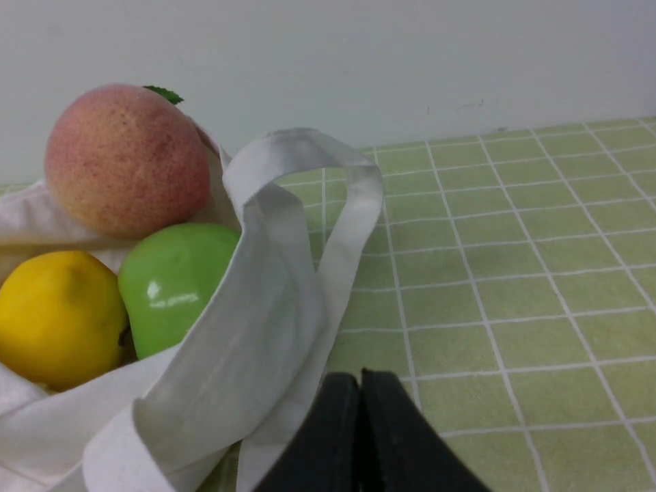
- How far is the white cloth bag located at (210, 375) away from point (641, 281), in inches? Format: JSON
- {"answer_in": 11.0}
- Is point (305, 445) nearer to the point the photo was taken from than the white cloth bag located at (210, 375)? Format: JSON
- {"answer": true}
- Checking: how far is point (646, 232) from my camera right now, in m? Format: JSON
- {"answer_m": 0.428}
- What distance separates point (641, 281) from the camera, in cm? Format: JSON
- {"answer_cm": 38.5}
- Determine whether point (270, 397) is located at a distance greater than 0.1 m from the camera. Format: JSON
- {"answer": true}
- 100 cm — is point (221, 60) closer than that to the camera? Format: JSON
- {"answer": true}
